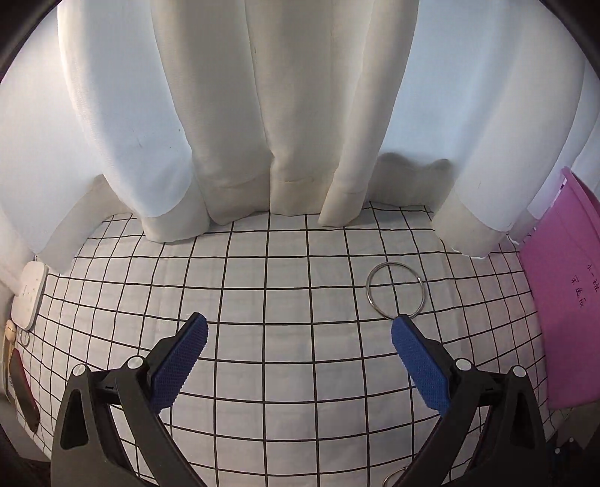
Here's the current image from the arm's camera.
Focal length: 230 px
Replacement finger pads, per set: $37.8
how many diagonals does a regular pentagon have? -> Five
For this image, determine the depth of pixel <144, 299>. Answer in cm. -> 22.1
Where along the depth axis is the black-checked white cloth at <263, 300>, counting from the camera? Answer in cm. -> 23.0
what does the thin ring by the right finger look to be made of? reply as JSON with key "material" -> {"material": "metal"}
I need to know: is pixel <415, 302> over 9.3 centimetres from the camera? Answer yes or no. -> yes
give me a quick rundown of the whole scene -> A two-finger gripper with blue pads is open over a mostly clear surface, with a thin ring lying near the right finger. White curtains hang along the back. There's a pink-purple container at the right edge and a few partly visible items at the left edge.
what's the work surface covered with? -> White cloth with a black grid
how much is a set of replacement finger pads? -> A set of replacement finger pads costs $37.8.
